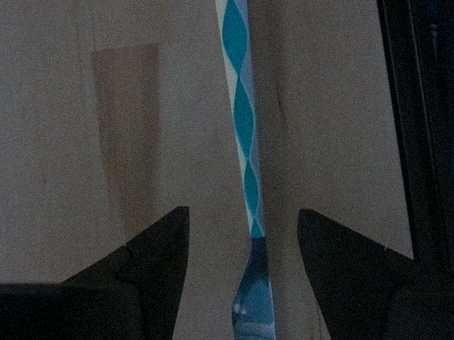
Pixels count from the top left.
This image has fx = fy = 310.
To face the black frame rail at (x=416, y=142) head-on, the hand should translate 81 millimetres to the right and 22 millimetres up.
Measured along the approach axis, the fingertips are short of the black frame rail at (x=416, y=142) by 38 millimetres.
